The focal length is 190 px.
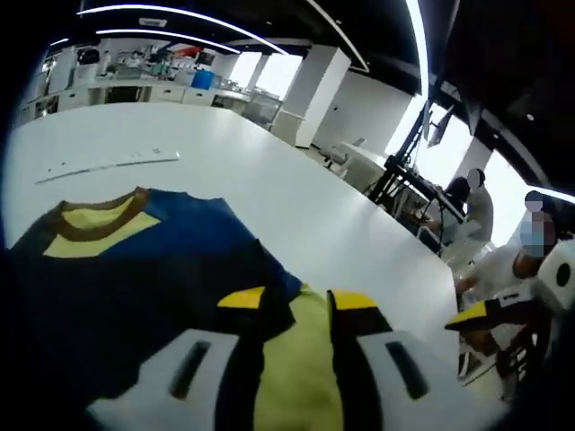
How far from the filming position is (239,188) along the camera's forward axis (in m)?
0.288

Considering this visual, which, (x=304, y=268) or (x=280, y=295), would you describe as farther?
(x=304, y=268)

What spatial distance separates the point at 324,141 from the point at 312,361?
5.247 m

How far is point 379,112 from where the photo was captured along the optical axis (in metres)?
3.974

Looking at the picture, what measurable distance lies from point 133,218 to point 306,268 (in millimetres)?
200

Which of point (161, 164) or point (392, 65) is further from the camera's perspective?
point (392, 65)

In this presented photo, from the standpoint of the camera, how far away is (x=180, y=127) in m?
0.403

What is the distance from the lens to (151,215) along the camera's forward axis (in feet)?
0.523

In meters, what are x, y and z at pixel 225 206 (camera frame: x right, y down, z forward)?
(-0.088, -0.007, 0.228)

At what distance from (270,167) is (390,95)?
197.09 inches

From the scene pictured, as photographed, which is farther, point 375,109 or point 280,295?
point 375,109

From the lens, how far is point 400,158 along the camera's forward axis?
0.634m

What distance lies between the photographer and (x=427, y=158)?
3426 mm

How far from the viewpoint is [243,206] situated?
9.96 inches

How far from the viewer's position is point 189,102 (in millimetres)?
1670

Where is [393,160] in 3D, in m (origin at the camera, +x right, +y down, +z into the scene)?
(0.382, -0.202, 0.653)

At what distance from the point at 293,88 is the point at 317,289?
4751 millimetres
